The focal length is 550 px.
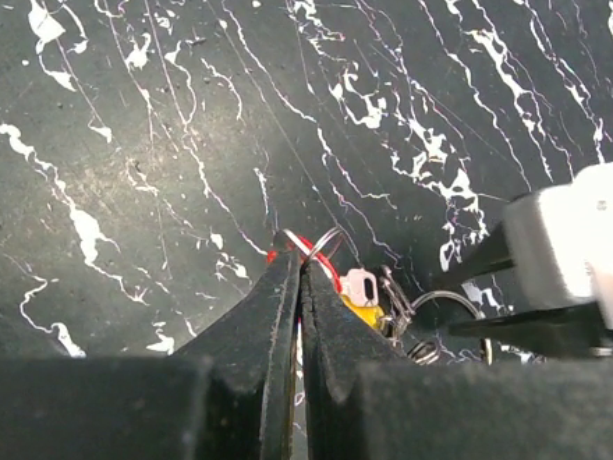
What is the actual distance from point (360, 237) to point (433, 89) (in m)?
0.124

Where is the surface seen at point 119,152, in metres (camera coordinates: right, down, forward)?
(-0.099, -0.041, 0.286)

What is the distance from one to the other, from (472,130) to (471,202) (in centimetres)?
5.4

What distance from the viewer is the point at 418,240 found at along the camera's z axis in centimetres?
36.6

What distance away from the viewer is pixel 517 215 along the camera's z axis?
7.97 inches

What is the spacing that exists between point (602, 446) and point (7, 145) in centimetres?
28.9

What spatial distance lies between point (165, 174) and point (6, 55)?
0.098 meters

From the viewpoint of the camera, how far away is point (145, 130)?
0.961 ft

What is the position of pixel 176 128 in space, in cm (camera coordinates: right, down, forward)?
(-7.2, -5.6, 30.0)

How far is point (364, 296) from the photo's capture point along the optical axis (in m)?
0.342

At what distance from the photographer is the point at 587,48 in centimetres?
46.1

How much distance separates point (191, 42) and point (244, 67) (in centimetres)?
3.4

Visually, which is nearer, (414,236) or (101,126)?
(101,126)

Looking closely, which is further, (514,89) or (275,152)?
(514,89)

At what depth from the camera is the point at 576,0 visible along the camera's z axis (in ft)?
1.510

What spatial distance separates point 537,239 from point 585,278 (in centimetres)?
2.0

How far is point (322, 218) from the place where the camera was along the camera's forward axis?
1.103 ft

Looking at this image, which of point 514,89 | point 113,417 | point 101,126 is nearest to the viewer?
point 113,417

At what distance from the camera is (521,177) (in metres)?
0.413

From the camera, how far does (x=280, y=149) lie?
32.7 cm

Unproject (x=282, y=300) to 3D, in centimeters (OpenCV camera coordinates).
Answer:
(-0.5, 1.4, 10.8)

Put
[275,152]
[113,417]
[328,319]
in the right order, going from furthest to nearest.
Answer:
1. [275,152]
2. [328,319]
3. [113,417]
